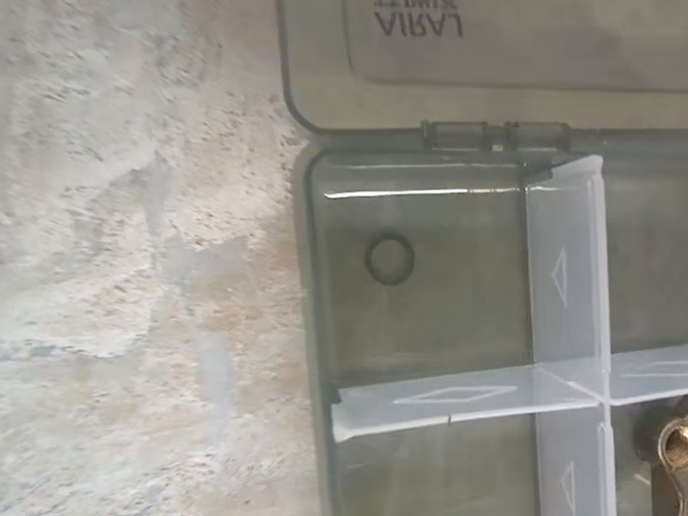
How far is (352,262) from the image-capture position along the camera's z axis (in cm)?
21.7

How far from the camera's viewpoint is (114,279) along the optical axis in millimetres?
213

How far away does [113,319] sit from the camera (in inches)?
8.37

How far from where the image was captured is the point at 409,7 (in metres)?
0.22

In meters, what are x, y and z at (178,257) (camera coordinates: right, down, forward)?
(-0.044, 0.001, 0.214)

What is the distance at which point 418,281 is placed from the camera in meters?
0.22

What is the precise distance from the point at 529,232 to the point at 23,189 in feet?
0.48

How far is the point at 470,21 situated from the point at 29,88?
12.7 cm

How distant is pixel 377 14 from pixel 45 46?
3.56 inches

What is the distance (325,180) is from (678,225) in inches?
5.11

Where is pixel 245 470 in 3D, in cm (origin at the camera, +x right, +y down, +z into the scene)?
(-2.7, 6.2, 21.5)

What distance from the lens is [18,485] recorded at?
0.21 meters

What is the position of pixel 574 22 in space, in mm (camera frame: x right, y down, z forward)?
(82, -78, 222)

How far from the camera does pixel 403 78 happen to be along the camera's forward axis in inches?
8.60

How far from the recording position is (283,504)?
0.22 m

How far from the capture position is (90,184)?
0.696 feet

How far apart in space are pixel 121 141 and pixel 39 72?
0.03 meters

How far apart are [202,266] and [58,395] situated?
1.96 inches
